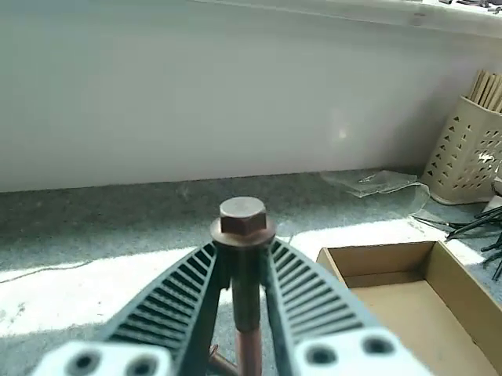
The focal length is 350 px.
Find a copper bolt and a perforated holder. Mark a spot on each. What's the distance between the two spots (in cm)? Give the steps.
Copper bolt: pixel (220, 363), depth: about 29.2 cm
Perforated holder: pixel (464, 160), depth: about 54.9 cm
Offset across the image: about 40.1 cm
Depth offset = 54.9 - 29.2 = 25.7 cm
Straight-line distance = sqrt(offset across the image^2 + depth offset^2) = sqrt(40.1^2 + 25.7^2) = 47.6 cm
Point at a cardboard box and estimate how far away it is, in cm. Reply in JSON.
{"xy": [413, 285], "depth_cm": 42.0}
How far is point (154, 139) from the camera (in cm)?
46.1
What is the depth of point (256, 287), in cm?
11.5
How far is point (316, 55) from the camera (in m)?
0.475
